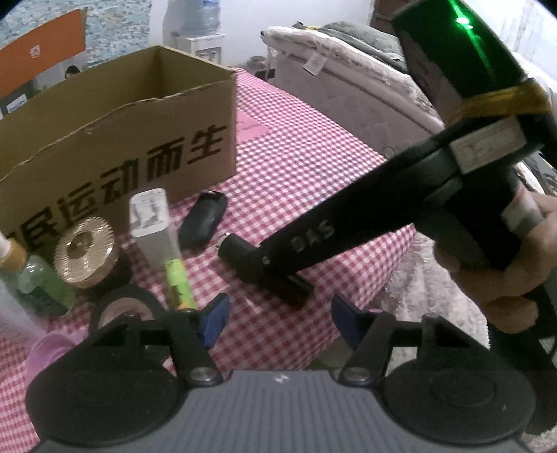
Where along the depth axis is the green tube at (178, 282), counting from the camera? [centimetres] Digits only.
18.1
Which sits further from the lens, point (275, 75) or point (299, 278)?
point (275, 75)
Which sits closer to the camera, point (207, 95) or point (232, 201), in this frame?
point (207, 95)
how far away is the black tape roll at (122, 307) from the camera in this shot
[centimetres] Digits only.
16.6
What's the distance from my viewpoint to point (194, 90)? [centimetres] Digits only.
16.7
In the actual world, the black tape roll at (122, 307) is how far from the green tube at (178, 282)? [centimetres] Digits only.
5.0
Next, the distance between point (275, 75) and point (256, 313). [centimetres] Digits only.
83.1
